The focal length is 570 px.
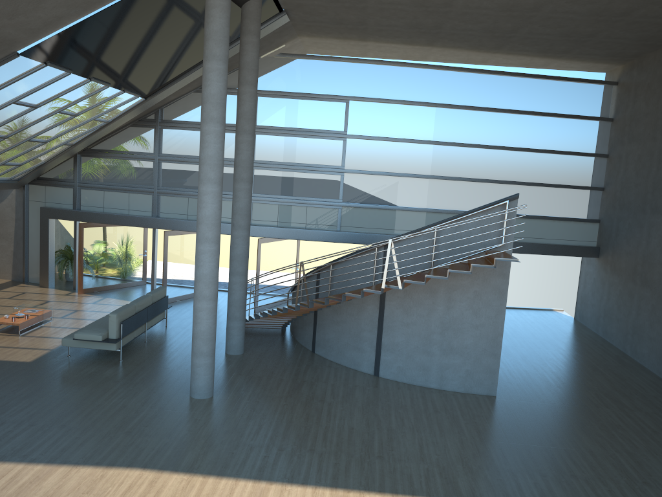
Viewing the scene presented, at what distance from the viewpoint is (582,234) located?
15868 millimetres

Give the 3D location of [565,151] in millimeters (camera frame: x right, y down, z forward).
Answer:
(6330, -2603, 15442)

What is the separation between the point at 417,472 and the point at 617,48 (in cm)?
1120

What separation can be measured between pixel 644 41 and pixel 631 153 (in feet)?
9.02

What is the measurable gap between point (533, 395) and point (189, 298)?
31.6ft

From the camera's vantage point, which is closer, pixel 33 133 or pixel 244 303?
pixel 244 303

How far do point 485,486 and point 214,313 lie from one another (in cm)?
473

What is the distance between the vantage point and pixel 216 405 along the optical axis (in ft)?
29.8

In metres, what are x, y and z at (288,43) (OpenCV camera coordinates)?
(-1.10, -5.23, 14.61)

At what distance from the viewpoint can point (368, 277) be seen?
10870 millimetres

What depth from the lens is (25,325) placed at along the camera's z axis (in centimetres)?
1205

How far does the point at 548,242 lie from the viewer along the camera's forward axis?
1581cm

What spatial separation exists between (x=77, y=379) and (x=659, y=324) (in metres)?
11.6

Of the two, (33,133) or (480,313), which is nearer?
(480,313)

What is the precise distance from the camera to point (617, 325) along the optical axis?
1425 centimetres

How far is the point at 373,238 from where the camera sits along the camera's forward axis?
15.0 metres

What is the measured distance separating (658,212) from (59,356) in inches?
504

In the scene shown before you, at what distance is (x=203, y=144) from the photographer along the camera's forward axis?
8786 mm

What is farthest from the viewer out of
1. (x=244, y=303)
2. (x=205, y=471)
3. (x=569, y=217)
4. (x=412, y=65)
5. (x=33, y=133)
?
(x=569, y=217)

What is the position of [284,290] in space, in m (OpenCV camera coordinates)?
(-1.34, 1.21, 16.35)

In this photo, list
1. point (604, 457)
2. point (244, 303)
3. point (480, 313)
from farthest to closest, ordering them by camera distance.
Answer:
1. point (244, 303)
2. point (480, 313)
3. point (604, 457)

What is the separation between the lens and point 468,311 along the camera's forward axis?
1018 cm

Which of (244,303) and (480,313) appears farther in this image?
(244,303)
